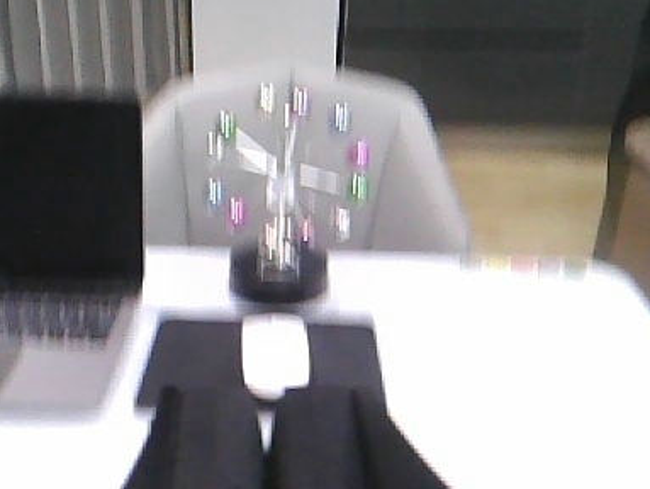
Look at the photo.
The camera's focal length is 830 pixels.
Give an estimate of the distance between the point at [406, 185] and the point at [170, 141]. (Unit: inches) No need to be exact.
Around 12 in.
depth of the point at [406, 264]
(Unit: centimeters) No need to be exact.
Around 94 cm.
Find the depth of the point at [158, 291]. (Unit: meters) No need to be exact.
Around 0.86 m.
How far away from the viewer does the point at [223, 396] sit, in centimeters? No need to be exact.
Around 11 cm.
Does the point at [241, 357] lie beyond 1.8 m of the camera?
Nope.
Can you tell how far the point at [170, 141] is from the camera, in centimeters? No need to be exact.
Around 106 cm.
